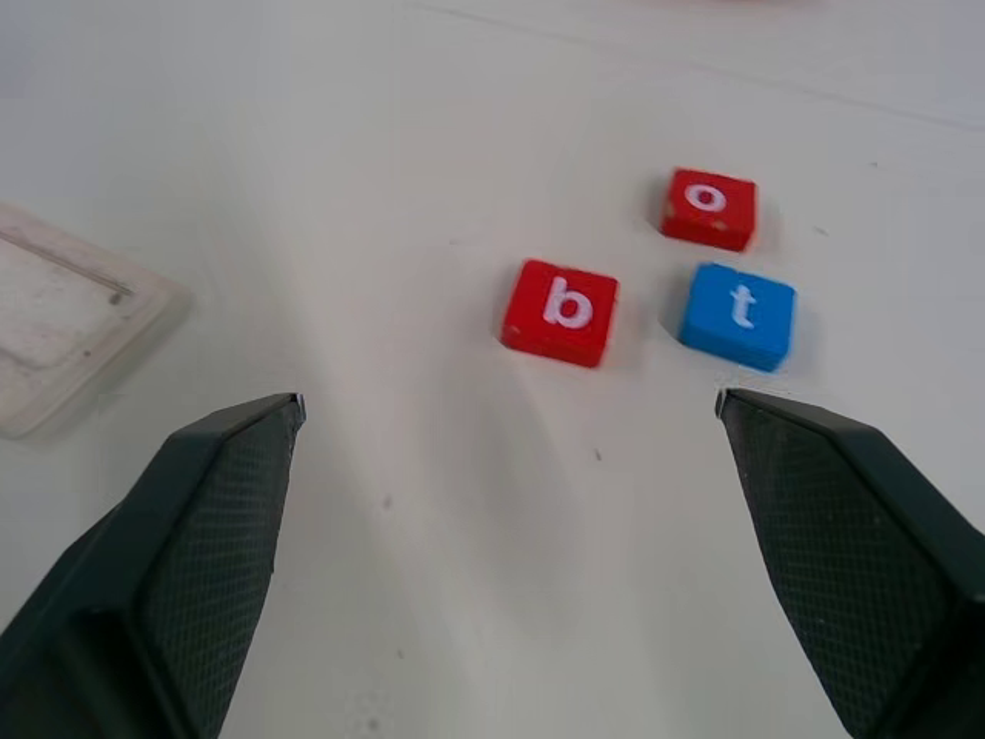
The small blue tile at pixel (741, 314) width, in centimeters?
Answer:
3 centimeters
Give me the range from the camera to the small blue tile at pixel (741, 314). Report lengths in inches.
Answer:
7 inches
